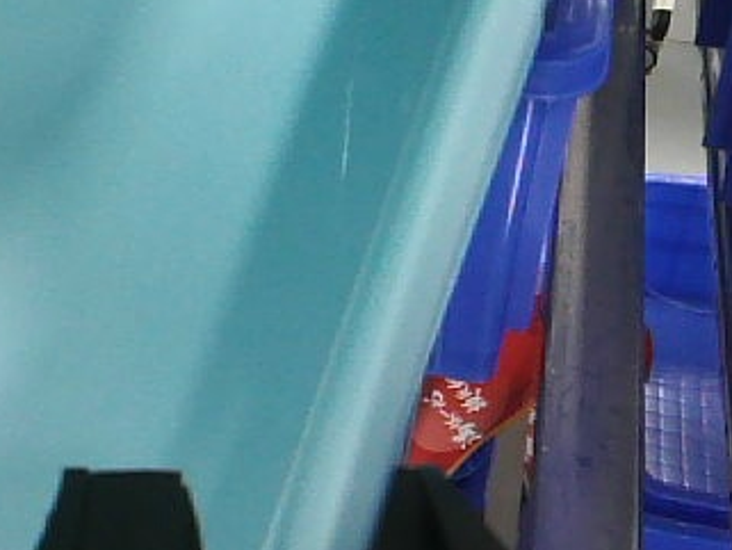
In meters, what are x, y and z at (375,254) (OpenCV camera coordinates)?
(0.002, -0.004, 0.210)

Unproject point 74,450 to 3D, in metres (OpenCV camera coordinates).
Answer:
(-0.052, 0.032, 0.200)

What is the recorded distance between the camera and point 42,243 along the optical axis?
0.20 metres

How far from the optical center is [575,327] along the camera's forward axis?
1.562 ft

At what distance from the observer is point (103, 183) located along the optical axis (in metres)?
0.21

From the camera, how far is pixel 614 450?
0.43 meters

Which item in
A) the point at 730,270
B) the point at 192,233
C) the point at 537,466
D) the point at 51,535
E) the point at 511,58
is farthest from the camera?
the point at 730,270

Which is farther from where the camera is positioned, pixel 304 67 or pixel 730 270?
pixel 730 270

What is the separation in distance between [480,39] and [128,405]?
9.2 cm

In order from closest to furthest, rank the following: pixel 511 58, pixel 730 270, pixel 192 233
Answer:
pixel 511 58 < pixel 192 233 < pixel 730 270

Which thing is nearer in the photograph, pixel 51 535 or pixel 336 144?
pixel 51 535

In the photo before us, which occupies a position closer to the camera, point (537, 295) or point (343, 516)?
point (343, 516)

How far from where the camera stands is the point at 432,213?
0.495 feet

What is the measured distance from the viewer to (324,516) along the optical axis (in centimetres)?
10.7

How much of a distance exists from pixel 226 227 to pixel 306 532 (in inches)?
4.25

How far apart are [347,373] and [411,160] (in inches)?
3.42

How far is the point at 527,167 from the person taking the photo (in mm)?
389

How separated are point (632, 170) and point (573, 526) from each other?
20.6 centimetres

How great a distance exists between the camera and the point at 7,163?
0.21 m

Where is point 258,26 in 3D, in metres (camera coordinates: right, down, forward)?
(-0.020, -0.047, 0.213)

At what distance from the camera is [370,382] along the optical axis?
0.13 m

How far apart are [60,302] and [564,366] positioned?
0.29m
